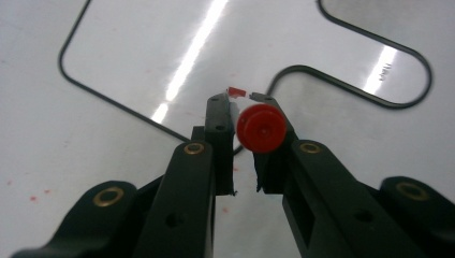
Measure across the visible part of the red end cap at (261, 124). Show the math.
Physical size: about 1.6 cm
Endpoints: (261, 104), (261, 152)
Size in pixels = 152 - 104 = 48 px
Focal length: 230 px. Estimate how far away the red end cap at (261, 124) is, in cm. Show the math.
Depth = focal length * physical size / size in pixels = 230 * 1.6 / 48 = 7.7 cm
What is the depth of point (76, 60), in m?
0.180
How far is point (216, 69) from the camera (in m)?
0.168
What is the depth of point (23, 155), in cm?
18.0
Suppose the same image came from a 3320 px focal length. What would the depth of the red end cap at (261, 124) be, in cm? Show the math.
Depth = focal length * physical size / size in pixels = 3320 * 1.6 / 48 = 110.7 cm
